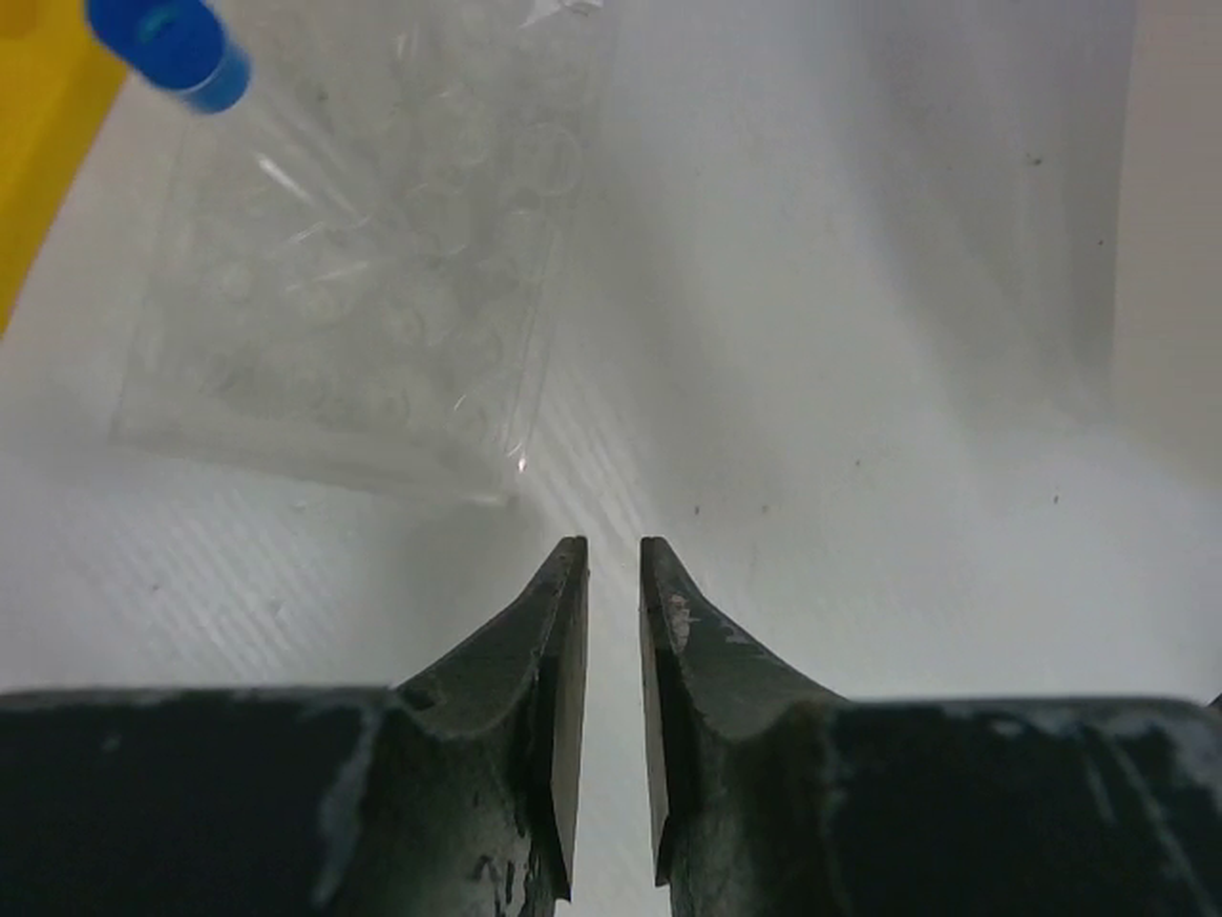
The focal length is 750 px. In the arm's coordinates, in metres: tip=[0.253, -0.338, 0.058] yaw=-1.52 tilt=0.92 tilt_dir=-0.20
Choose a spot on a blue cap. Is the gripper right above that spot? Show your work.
Blue cap: at (172, 39)
Spot straight below the gripper: (559, 532)
Gap right in the image ≈ -0.068 m
Gap up in the image ≈ 0.072 m
Image right, in the arm's axes = (cos(yaw), sin(yaw)) = (cos(-1.52), sin(-1.52)) = (0.051, -0.999)
Image up, in the arm's axes = (-sin(yaw), cos(yaw)) = (0.999, 0.051)
Move = gap right * image right + gap up * image up = -0.068 * (0.051, -0.999) + 0.072 * (0.999, 0.051) = (0.068, 0.072) m
New position = tip + move = (0.253, -0.338) + (0.068, 0.072) = (0.321, -0.266) m
Length of the move = sqrt(0.068^2 + 0.072^2) = 0.099 m
Lined up (within 0.02 m)? 0.099 >= 0.02, so no
